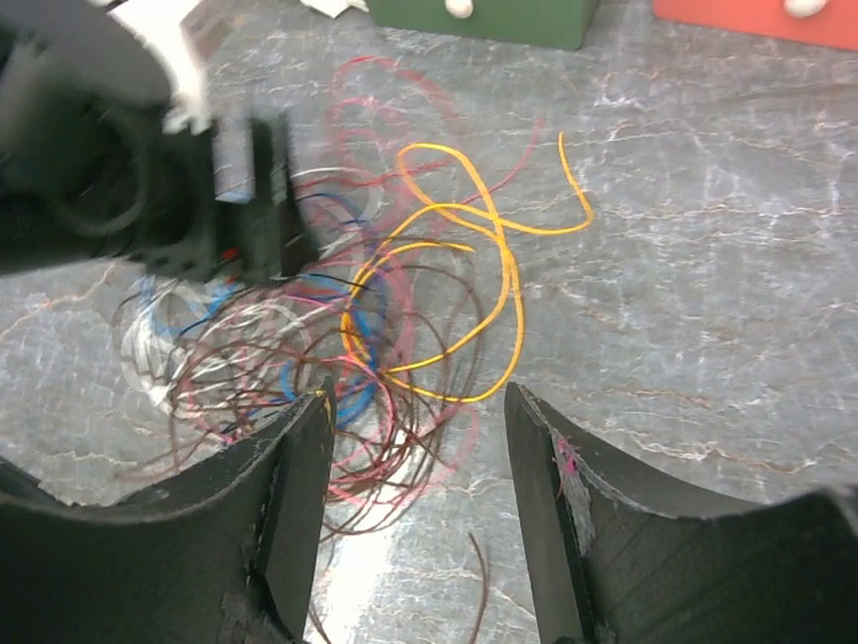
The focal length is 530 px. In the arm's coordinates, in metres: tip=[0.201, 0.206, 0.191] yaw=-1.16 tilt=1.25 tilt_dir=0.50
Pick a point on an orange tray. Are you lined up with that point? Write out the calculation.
Orange tray: pixel (833, 27)
Where the gripper would land if lowered straight down: (503, 462)
Gap right in the picture ≈ 0.230 m
Gap up in the picture ≈ 0.257 m
Picture right, in the arm's axes = (cos(yaw), sin(yaw)) = (cos(-1.16), sin(-1.16)) = (0.399, -0.917)
Picture up, in the arm's axes = (-sin(yaw), cos(yaw)) = (0.917, 0.399)
Move = gap right × picture right + gap up × picture up = 0.230 × (0.399, -0.917) + 0.257 × (0.917, 0.399) = (0.327, -0.108) m
New position = tip + move = (0.201, 0.206) + (0.327, -0.108) = (0.528, 0.098) m
Distance to move = √(0.327² + (-0.108)²) = 0.344 m
Lined up (within 0.02 m)? 0.344 ≥ 0.02, so no
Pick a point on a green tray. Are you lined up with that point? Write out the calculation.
Green tray: pixel (543, 23)
Where the gripper would land if lowered straight down: (503, 462)
Gap right in the picture ≈ 0.054 m
Gap up in the picture ≈ 0.307 m
Picture right, in the arm's axes = (cos(yaw), sin(yaw)) = (cos(-1.16), sin(-1.16)) = (0.399, -0.917)
Picture up, in the arm's axes = (-sin(yaw), cos(yaw)) = (0.917, 0.399)
Move = gap right × picture right + gap up × picture up = 0.054 × (0.399, -0.917) + 0.307 × (0.917, 0.399) = (0.303, 0.073) m
New position = tip + move = (0.201, 0.206) + (0.303, 0.073) = (0.504, 0.279) m
Distance to move = √(0.303² + 0.073²) = 0.312 m
Lined up (within 0.02 m)? 0.312 ≥ 0.02, so no
